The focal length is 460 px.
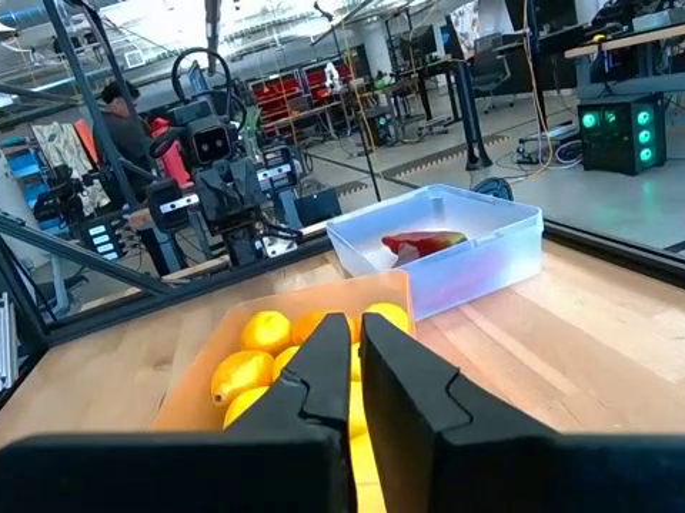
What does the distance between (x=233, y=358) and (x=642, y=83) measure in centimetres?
369.7

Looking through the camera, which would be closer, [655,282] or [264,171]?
[655,282]

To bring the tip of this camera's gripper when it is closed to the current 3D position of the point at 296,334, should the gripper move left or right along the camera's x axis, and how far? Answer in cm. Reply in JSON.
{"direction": "left", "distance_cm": 4.6}

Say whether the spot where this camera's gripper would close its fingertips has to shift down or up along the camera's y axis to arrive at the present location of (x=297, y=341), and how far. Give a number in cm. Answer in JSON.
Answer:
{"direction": "down", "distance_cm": 5.8}

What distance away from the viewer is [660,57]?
123.88 inches

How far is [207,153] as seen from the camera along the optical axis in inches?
22.79

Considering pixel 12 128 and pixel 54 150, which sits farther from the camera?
pixel 12 128

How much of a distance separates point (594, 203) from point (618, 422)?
283.6 centimetres

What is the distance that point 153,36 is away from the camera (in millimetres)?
3578

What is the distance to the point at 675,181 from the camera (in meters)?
2.755

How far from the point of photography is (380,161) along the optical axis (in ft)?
14.353

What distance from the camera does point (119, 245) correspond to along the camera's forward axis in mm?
1948

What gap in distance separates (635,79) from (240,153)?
3.522m

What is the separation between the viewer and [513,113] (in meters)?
4.864

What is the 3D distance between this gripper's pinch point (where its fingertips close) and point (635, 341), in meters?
0.341

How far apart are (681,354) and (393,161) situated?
4092 mm

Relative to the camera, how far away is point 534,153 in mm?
3793

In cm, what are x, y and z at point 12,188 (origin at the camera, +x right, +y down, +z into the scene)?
(-287.3, -59.0, 380.7)

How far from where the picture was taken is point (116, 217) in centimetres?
199.9

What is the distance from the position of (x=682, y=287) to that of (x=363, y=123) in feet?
14.233

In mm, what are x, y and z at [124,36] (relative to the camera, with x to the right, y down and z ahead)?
(-1734, -1757, 3552)

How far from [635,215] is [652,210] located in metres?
0.105

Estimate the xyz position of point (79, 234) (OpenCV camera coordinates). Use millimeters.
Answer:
(-1096, -92, 1847)

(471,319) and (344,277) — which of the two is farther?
(344,277)

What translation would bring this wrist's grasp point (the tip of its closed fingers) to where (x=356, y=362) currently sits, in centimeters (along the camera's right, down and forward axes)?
(0.7, 6.2, 24.3)

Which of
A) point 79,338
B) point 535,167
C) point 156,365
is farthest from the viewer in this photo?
point 535,167

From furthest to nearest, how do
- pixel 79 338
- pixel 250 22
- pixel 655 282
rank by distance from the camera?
pixel 250 22 > pixel 79 338 > pixel 655 282
